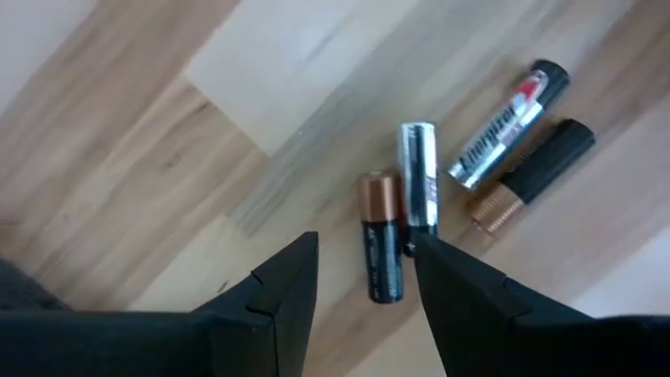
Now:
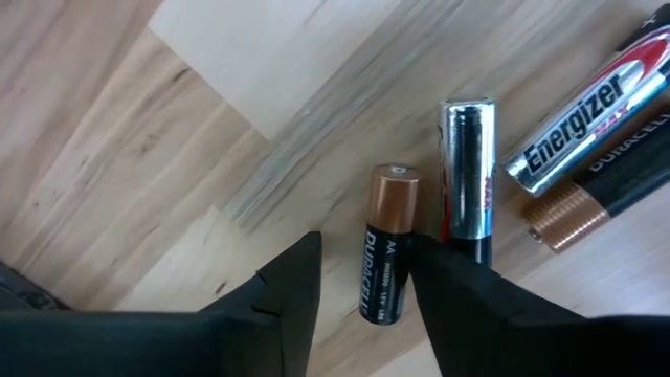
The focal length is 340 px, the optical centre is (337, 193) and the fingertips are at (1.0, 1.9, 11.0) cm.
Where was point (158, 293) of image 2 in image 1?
[167, 294]
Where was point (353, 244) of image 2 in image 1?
[337, 239]
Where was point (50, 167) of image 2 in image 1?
[83, 184]
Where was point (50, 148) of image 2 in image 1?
[87, 167]
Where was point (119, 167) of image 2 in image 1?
[145, 181]
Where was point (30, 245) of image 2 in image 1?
[54, 253]
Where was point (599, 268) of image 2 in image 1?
[524, 248]
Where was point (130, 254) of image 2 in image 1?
[145, 258]
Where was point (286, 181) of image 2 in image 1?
[283, 189]
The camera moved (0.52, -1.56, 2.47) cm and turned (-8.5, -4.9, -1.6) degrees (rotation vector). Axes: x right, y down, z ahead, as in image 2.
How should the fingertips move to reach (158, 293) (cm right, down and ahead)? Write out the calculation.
Same point in image 1: (167, 294)
Lens distortion: small
With the camera's turn undone = (167, 294) rotated by (8.5, 4.9, 1.6) degrees = (205, 234)
Parallax in y = 234 - 293 = -59 px
Pixels from centre = 234 - 193 = 41 px
Depth = (focal length · move down - pixels from centre · move ahead) / parallax = (340 · (-1.56) - 41 · 2.47) / (-59) = (-530.4 - 101.27) / (-59) = -631.67 / (-59) = 10.7 cm
Right of the camera = (x - centre x) · depth / focal length = (158 - 337) · 10.7 / 340 = -5.6 cm
Down from the camera = (y - centre y) · depth / focal length = (293 - 193) · 10.7 / 340 = 3.1 cm
Offset = (right, down, depth) - fingertips = (-5.6, 3.1, 10.7) - (1.0, 1.9, 11.0) = (-6.6, 1.2, -0.3) cm
Between the fingers? no
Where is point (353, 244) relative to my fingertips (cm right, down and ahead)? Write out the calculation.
Same point in image 1: (337, 239)
Lens distortion: small
With the camera's turn undone = (337, 239) rotated by (8.5, 4.9, 1.6) degrees = (365, 189)
Parallax in y = 189 - 244 = -55 px
Pixels from centre = 189 - 193 = -4 px
Depth = (focal length · move down - pixels from centre · move ahead) / parallax = (340 · (-1.56) - (-4) · 2.47) / (-55) = (-530.4 - (-9.88)) / (-55) = -520.52 / (-55) = 9.5 cm
Right of the camera = (x - centre x) · depth / focal length = (353 - 337) · 9.5 / 340 = 0.4 cm
Down from the camera = (y - centre y) · depth / focal length = (244 - 193) · 9.5 / 340 = 1.4 cm
Offset = (right, down, depth) - fingertips = (0.4, 1.4, 9.5) - (1.0, 1.9, 11.0) = (-0.6, -0.5, -1.5) cm
Between the fingers? yes
